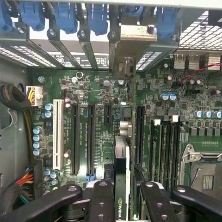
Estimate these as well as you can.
Q1. camera to the motherboard @ column 82, row 92 distance pls
Report lengths in cm.
A1. 23.2cm

Q2. What is the depth value of the bare CPU socket @ column 207, row 173 in cm?
A2. 23.7cm

Q3. What's the distance from my viewpoint to the surface at column 149, row 72 in cm?
A3. 23.2cm

Q4. camera to the surface at column 53, row 127 distance pls
Report lengths in cm.
A4. 23.0cm

